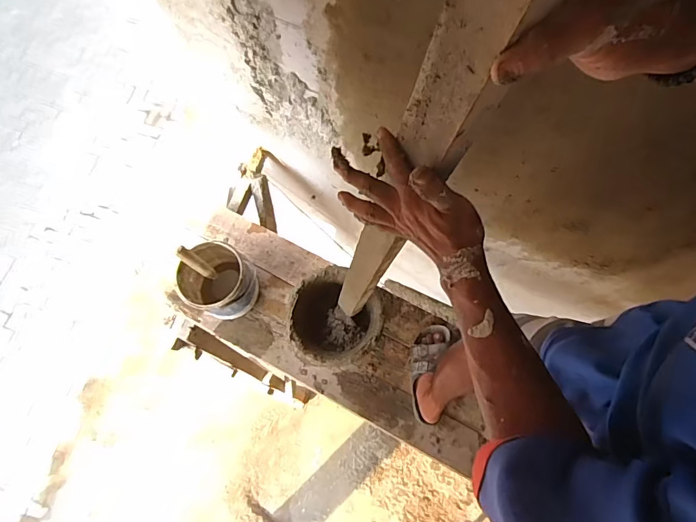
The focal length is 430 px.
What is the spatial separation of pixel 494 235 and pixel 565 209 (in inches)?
11.53

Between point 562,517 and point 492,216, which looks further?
point 492,216

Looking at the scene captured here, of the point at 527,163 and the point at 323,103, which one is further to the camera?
the point at 323,103

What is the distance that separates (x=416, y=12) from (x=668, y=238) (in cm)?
71.1

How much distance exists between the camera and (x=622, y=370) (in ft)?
1.324

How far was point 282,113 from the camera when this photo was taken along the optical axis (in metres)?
1.216

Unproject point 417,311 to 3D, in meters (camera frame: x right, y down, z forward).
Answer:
(0.203, 0.149, 1.256)

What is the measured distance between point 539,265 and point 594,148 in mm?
643

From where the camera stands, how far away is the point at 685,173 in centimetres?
71.6

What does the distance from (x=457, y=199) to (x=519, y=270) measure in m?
1.183

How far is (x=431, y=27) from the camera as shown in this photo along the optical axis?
2.288ft

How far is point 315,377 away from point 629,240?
870 millimetres

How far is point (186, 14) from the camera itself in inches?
38.16

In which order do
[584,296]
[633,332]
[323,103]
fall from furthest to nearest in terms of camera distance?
[584,296], [323,103], [633,332]

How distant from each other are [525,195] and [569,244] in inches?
8.89

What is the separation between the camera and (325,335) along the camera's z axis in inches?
47.48

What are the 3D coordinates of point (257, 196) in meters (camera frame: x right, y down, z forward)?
(-0.312, -0.223, 1.495)

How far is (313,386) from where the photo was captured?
3.981 ft

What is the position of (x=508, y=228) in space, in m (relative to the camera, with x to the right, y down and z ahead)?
(0.460, -0.093, 1.229)

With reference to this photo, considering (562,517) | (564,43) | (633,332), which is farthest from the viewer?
(633,332)

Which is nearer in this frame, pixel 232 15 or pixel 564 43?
pixel 564 43

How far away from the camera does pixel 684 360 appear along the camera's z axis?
0.920 ft

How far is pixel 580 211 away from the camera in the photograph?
998mm
